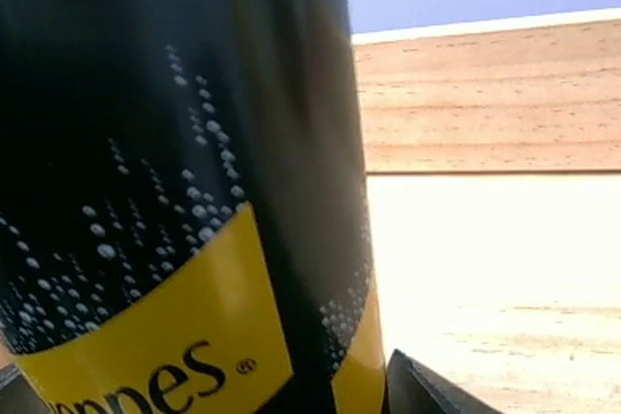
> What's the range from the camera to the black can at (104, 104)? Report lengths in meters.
The depth is 0.060 metres.
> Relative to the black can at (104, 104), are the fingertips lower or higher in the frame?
In the frame, the fingertips appear lower than the black can at (104, 104).
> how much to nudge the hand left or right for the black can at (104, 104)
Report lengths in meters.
Roughly 0.007 metres left.
